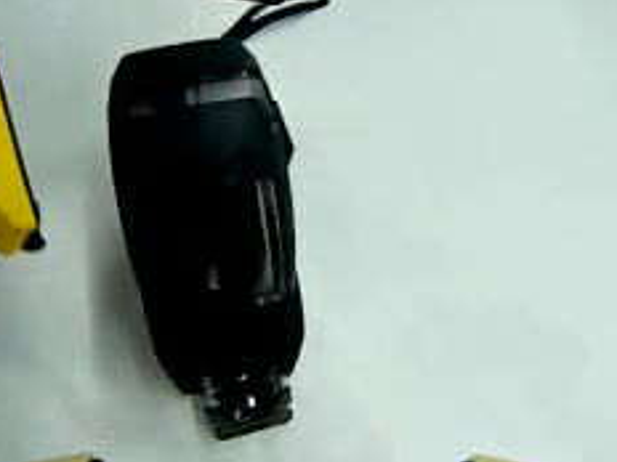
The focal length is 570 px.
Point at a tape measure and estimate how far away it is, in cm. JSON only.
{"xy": [208, 227], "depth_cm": 13.6}
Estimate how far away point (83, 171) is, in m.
0.242
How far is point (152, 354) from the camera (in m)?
0.181
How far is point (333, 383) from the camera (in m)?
0.172
